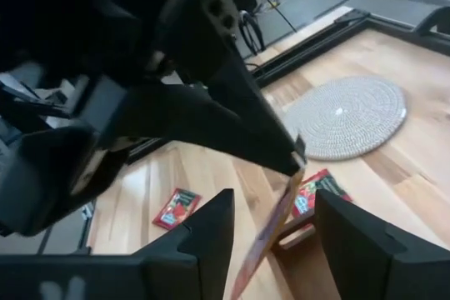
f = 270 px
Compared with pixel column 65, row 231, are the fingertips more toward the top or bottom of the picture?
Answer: Top.
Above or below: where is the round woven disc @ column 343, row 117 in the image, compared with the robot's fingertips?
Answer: Above.
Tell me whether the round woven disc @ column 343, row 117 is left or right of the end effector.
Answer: Right.
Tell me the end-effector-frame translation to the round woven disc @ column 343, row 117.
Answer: Right: 14.0 cm, down: 4.5 cm, forward: 33.1 cm.
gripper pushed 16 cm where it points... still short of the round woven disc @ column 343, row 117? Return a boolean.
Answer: True
